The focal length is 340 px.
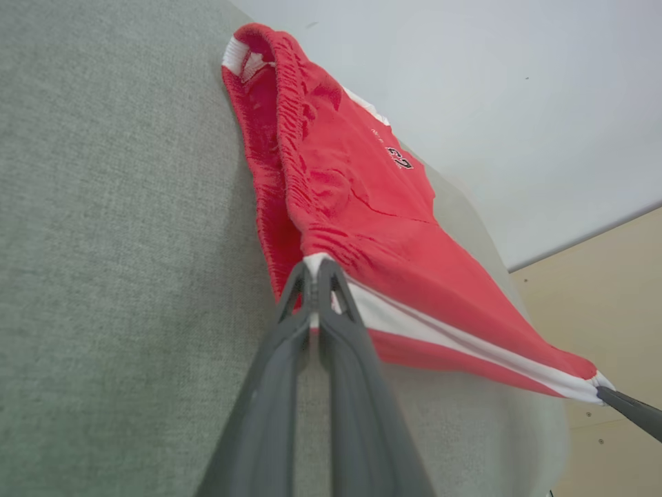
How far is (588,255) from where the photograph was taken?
49.62 inches

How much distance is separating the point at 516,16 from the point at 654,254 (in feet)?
3.393

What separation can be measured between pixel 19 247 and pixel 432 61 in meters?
0.668

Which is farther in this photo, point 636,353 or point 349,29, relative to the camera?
point 636,353

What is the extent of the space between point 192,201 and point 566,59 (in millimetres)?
803

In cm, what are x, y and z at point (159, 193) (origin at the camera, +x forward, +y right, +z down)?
(14.4, -7.6, -2.4)

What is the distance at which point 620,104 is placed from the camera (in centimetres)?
79.1

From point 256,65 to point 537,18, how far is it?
1.986 feet

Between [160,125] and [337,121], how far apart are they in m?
0.134

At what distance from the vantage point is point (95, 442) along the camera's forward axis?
0.095m

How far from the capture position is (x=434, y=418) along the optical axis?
23.5 centimetres

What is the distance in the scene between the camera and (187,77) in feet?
0.638

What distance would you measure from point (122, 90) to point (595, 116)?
99.1 cm

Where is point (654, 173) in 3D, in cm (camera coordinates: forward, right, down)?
(105.3, 99.7, -23.1)

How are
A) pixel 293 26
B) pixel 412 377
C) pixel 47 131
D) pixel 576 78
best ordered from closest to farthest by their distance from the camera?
1. pixel 47 131
2. pixel 412 377
3. pixel 293 26
4. pixel 576 78

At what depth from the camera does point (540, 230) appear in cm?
119.2

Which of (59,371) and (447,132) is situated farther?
(447,132)

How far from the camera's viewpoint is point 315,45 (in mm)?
538

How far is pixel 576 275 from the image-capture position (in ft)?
4.155

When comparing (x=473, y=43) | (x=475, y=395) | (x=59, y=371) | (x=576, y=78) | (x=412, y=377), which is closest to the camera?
(x=59, y=371)

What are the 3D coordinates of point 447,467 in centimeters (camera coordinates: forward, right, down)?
(22.7, 8.1, 15.2)

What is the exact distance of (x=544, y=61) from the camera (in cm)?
65.9

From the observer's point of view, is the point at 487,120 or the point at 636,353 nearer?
the point at 487,120
